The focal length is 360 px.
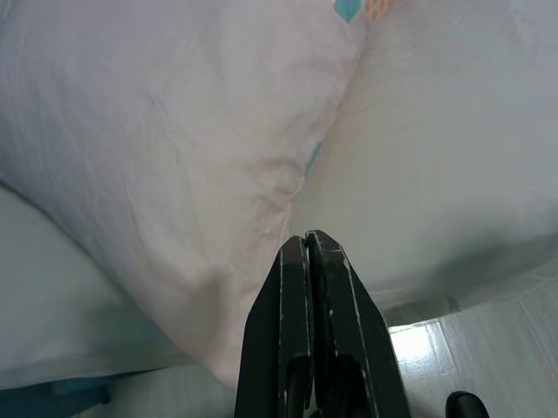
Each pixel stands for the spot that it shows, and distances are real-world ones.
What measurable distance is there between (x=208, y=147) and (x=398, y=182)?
0.182m

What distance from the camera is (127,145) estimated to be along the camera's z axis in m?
0.225

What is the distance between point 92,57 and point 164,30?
54 millimetres

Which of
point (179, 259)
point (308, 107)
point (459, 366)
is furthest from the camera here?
point (459, 366)

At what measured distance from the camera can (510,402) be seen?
0.673 m

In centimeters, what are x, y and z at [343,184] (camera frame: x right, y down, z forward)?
(5.9, -2.3, 32.4)

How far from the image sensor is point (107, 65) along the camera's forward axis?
24.0 centimetres

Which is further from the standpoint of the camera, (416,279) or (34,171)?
(416,279)

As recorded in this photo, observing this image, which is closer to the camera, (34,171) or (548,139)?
(34,171)

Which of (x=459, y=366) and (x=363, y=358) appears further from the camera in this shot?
(x=459, y=366)

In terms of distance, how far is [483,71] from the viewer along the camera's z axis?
0.338 metres

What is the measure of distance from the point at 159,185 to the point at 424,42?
30.2 centimetres

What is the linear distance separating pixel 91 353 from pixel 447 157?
14.73 inches

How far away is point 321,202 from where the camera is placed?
0.322m

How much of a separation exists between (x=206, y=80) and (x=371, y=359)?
209mm

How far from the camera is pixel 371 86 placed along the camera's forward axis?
0.345 metres

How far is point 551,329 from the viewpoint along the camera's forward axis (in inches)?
28.02

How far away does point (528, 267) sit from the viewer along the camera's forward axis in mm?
327

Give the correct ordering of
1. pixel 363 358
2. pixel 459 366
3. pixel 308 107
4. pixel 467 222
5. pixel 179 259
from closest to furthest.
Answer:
pixel 363 358 < pixel 179 259 < pixel 308 107 < pixel 467 222 < pixel 459 366

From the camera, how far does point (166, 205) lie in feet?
0.709

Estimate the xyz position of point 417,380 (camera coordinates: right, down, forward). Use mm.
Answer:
(273, 336, 692)

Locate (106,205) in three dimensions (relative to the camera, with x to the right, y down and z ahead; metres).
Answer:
(-0.109, -0.002, 0.225)

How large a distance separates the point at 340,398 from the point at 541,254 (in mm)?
338
